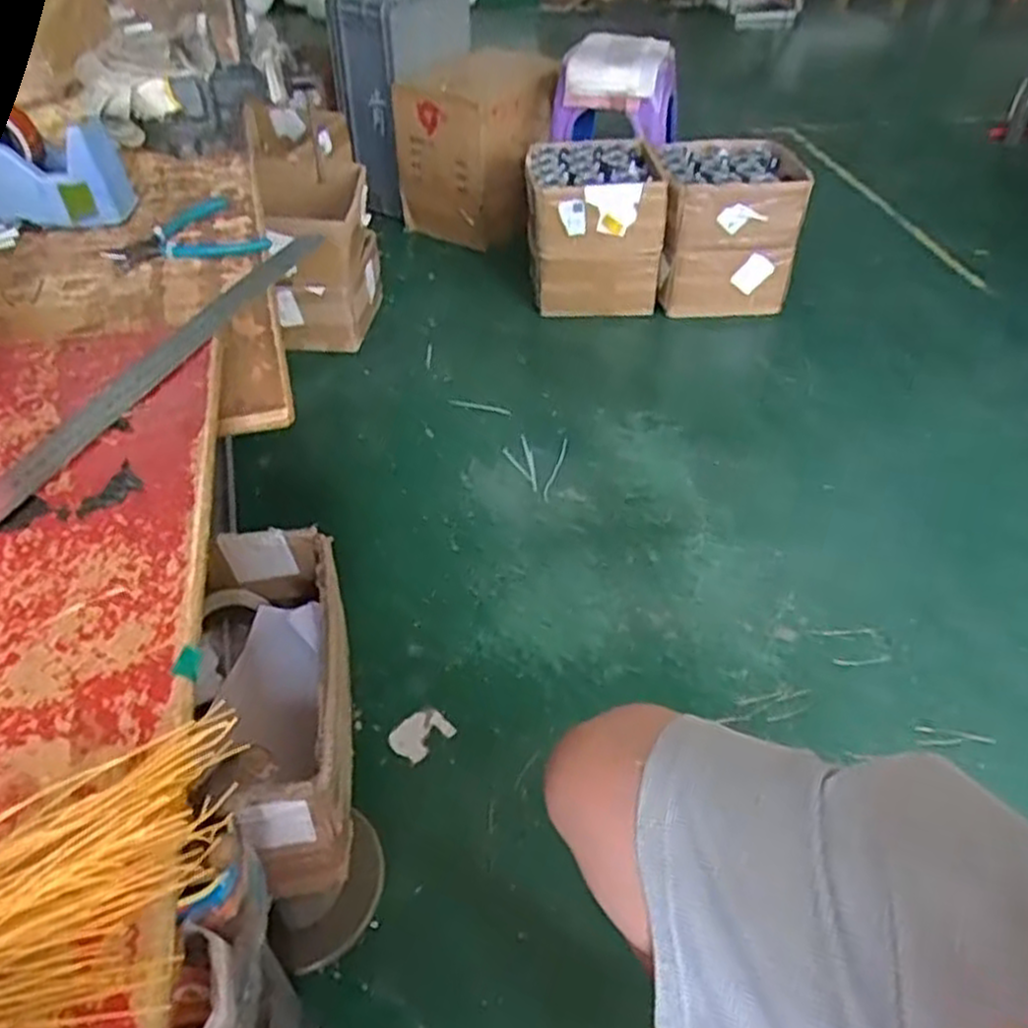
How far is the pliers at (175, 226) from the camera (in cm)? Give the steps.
Edges: (101, 254), (268, 238)
Real size across the view ~ 16.8 cm
Apparent size = sqrt((268 - 101)**2 + (254 - 238)**2) = 168 px
Focal length ~ 790 px
Distance from the camera = focal length * real size / apparent size = 790 * 16.8 / 168 = 79.0 cm
